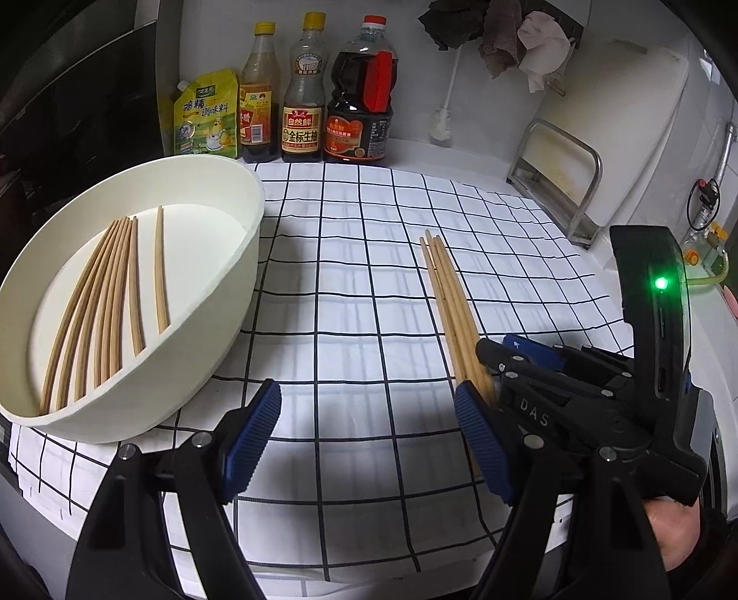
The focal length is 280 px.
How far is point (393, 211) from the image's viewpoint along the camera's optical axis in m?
0.335

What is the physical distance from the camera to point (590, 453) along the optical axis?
0.073 m

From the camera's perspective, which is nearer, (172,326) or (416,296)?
(172,326)

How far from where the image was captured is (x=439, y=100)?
0.394m

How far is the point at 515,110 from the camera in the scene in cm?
40.1

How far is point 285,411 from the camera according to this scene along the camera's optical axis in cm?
16.5

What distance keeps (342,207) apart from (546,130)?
428 mm

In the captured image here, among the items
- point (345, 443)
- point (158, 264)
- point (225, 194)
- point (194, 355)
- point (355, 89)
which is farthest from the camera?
point (355, 89)

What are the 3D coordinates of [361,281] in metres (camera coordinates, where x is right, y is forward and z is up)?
(-0.006, 0.249, 0.025)

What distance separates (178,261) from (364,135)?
0.302 metres

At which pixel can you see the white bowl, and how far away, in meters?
(230, 295), 0.137 meters

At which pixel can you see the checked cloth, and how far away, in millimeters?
[350, 286], 242 millimeters

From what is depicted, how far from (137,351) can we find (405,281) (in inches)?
9.01

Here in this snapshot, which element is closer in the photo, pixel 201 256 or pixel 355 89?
pixel 201 256

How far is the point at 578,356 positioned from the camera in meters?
0.153

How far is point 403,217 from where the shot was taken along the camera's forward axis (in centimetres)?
32.9

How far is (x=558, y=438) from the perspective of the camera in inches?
3.56

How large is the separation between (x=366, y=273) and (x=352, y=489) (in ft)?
0.593

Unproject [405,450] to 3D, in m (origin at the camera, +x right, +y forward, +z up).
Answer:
(0.023, 0.158, -0.086)
